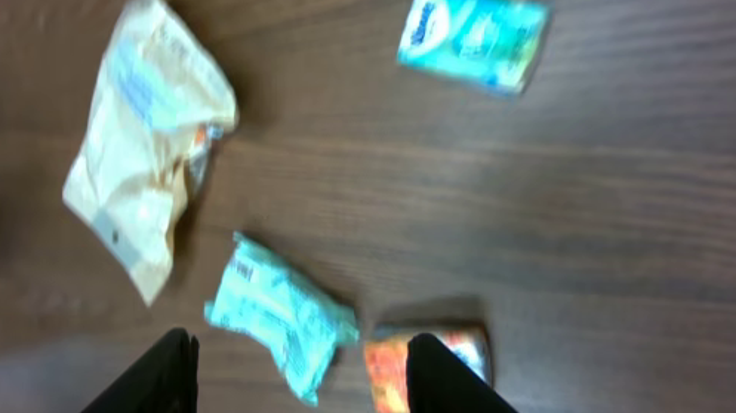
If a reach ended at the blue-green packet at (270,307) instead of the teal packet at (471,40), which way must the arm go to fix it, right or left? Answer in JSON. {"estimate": "right"}
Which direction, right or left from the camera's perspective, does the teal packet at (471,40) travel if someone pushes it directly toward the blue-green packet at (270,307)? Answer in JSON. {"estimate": "left"}
